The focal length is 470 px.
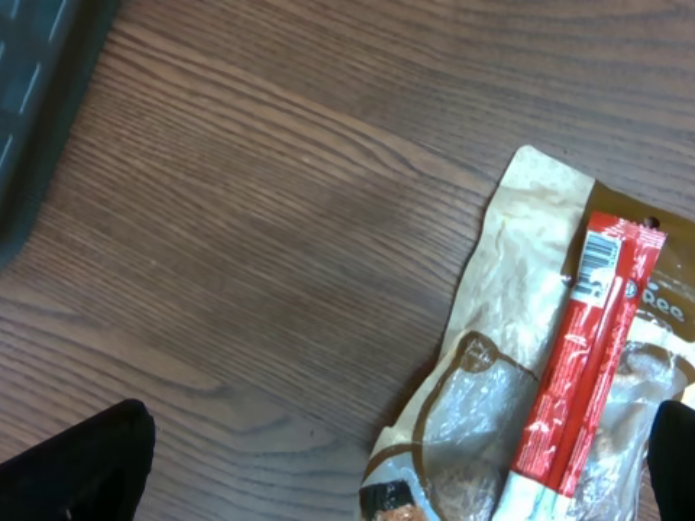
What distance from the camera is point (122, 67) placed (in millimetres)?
283

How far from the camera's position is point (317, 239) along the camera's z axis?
0.263m

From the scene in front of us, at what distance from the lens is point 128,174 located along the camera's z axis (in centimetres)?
28.2

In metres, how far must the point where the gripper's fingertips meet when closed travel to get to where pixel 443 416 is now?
0.151

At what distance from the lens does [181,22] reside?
0.278m

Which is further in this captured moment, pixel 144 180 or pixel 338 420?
pixel 144 180

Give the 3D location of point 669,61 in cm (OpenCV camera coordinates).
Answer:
(17.3, -10.7, 23.4)

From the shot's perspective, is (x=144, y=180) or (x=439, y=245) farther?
(x=144, y=180)

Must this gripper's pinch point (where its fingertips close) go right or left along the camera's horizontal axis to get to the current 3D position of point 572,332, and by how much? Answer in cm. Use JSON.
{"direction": "right", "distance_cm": 9.4}

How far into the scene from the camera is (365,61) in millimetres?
260

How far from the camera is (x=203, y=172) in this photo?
0.275 meters

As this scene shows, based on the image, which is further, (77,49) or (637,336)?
(77,49)

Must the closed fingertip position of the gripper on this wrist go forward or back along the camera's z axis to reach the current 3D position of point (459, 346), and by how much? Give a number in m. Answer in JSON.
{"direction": "forward", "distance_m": 0.144}

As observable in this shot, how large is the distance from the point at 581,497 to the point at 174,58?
0.313 metres

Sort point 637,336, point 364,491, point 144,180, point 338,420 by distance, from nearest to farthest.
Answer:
point 637,336 → point 364,491 → point 338,420 → point 144,180

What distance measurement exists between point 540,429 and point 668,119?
17.6 centimetres

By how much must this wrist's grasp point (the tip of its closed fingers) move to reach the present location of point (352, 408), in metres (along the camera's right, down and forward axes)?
(-0.006, 0.047, 0.164)

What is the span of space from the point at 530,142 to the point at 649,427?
7.58 inches

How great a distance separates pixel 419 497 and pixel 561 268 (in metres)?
0.131

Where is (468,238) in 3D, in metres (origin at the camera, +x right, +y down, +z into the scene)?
(0.066, -0.012, 0.249)

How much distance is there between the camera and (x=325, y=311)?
0.262m

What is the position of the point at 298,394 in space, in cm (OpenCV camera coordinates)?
(-2.6, 7.4, 26.4)

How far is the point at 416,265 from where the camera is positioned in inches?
9.99

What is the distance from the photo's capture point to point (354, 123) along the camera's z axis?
0.261 m

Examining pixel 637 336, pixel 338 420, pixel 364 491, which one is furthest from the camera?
pixel 338 420

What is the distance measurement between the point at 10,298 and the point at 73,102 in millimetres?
120

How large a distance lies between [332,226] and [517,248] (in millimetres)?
100
